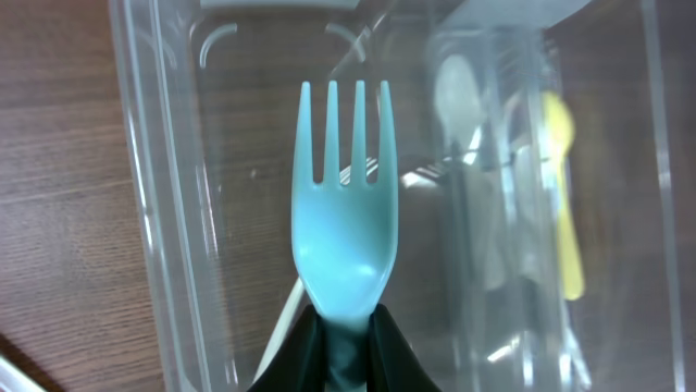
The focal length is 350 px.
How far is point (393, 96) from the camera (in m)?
0.235
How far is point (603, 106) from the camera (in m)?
0.291
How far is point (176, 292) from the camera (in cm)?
19.8
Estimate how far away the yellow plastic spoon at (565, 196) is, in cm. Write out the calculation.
Actual size ~ 16.0 cm
Edge pixels: (556, 96), (576, 299)
Size in the image = sqrt((576 - 556)**2 + (299 - 96)**2) = 204 px
Distance from the camera = focal length * actual size / size in the image = 350 * 16.0 / 204 = 27.5 cm
